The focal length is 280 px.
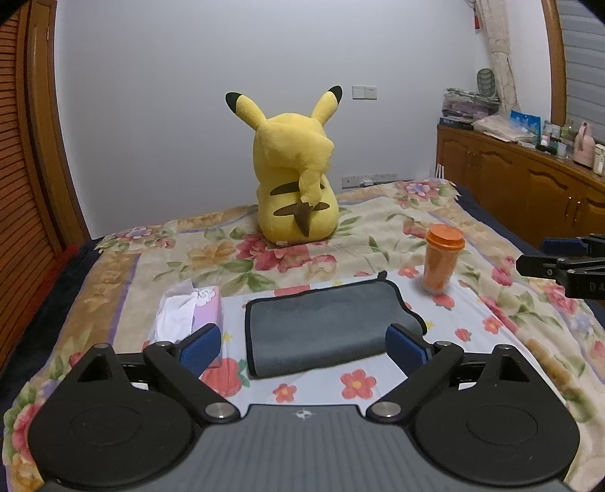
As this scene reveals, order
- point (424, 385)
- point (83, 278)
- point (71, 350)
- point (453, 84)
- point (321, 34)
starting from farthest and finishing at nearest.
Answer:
1. point (453, 84)
2. point (321, 34)
3. point (83, 278)
4. point (71, 350)
5. point (424, 385)

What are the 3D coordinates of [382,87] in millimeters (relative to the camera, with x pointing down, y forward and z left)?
(-1130, 1520, -494)

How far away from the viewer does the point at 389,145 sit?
1.753 meters

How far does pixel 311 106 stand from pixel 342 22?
0.624 meters

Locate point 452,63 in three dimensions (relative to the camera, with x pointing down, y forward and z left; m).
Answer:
(-1.442, 1.450, -1.060)

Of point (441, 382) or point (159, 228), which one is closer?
point (441, 382)

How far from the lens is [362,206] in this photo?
97.8cm

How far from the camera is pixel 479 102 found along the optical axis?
1.344 m

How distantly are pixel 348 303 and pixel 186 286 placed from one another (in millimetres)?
304

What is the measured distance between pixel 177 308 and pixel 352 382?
12.22 inches

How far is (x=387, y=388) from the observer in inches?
14.79

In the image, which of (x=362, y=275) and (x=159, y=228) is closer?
(x=362, y=275)

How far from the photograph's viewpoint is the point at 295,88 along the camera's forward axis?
1441mm

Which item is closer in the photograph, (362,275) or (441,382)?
(441,382)

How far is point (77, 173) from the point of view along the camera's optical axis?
1322 millimetres

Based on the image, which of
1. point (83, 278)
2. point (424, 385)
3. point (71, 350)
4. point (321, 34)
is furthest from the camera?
point (321, 34)

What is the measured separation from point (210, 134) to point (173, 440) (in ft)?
5.611

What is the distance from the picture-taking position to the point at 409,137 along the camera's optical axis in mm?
1741

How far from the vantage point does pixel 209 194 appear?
1.658 meters

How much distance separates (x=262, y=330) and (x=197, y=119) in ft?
4.711

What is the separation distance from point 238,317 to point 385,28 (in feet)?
6.224

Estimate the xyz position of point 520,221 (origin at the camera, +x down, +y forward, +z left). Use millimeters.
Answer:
(-221, 1195, -1171)

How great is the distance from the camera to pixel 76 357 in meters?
0.403
